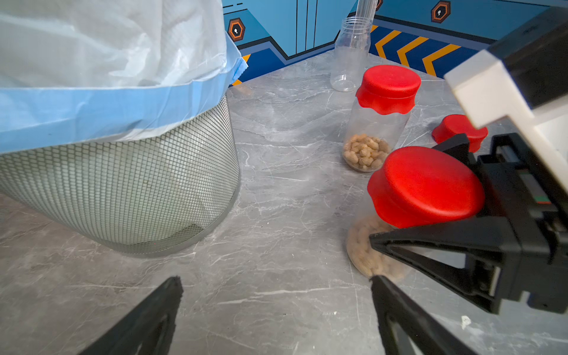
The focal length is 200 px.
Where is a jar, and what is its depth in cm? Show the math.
Location: (383, 105)
Endpoints: (352, 107), (403, 128)
Size in pixels = √((403 − 352)² + (128 − 107)²) = 55 px
True size ≈ 7.0 cm
Depth = focal length × true size / size in pixels = 200 × 7.0 / 55 = 25.5 cm
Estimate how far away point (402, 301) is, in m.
0.08
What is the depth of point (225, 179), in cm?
24.8
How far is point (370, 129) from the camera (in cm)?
27.3
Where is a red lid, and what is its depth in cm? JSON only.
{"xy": [423, 189], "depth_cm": 14.3}
